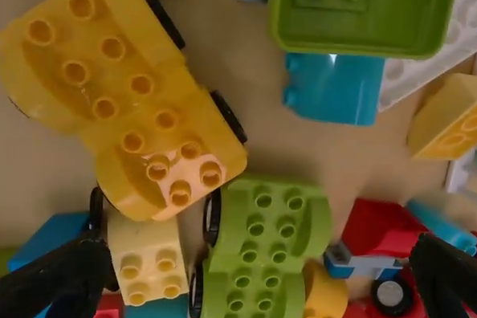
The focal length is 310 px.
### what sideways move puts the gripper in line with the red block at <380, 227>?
Just about 6.6 cm to the right.

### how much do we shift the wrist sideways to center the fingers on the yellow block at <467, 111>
Something like 9.9 cm to the right.

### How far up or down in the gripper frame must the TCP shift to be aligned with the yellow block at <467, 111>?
1.9 cm up.

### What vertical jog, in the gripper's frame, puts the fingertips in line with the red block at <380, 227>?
Move 4.6 cm down.

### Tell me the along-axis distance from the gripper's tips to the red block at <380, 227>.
Around 6.0 cm to go.

